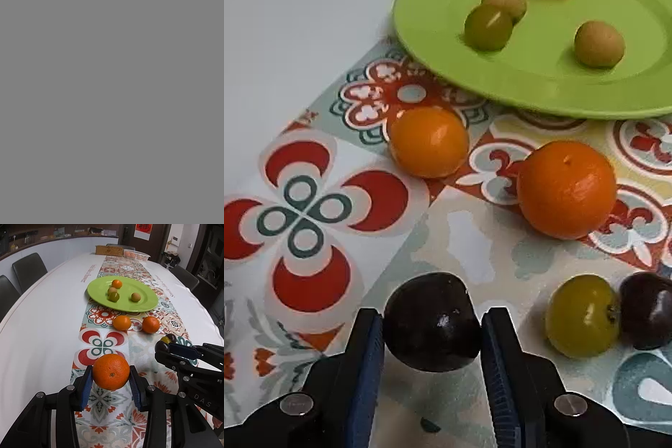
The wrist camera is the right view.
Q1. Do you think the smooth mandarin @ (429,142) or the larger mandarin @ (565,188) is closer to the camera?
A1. Pretty sure it's the larger mandarin.

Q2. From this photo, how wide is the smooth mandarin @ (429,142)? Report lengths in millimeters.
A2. Around 36 millimeters, I'd say.

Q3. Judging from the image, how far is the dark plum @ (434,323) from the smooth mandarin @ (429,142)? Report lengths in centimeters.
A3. They're about 9.2 centimeters apart.

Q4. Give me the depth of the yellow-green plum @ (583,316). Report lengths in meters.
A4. About 0.136 meters from the camera.

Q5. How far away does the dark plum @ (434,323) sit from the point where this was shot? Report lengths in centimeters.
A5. Somewhere near 11.3 centimeters.

